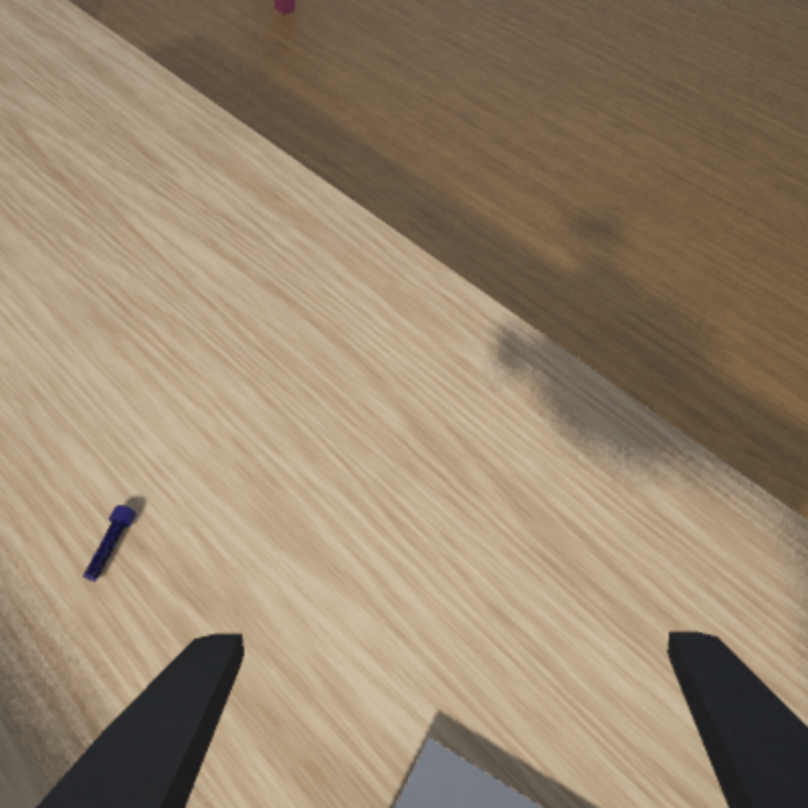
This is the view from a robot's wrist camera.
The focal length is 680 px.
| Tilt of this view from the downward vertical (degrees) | 37 |
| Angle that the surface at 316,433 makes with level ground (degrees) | 0 |
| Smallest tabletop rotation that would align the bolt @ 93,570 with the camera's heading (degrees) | 8 |
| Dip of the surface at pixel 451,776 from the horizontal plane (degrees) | 0 |
